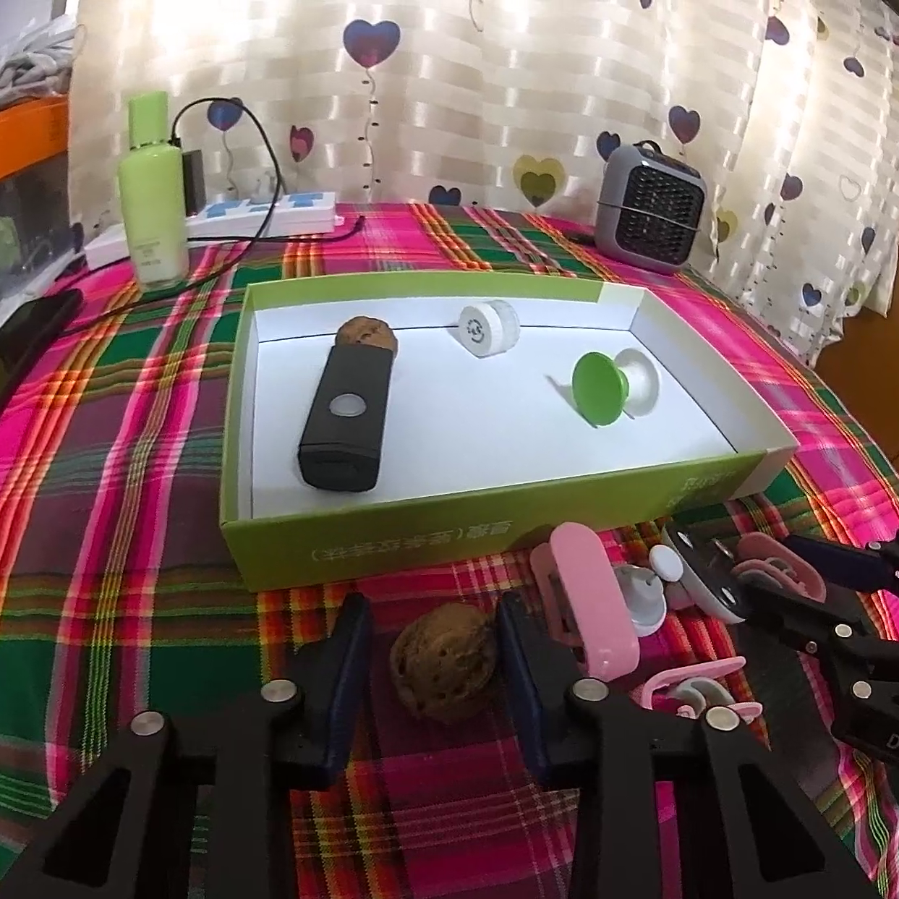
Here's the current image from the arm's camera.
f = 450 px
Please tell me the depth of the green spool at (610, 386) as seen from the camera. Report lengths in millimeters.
Estimated at 177 millimeters.
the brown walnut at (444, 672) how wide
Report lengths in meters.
Maybe 0.026 meters.
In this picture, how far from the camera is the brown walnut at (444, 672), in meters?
Roughly 0.098 meters.
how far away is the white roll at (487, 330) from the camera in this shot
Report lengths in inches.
Its depth is about 7.9 inches.
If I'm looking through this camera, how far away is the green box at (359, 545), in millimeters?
Looks like 118 millimeters.
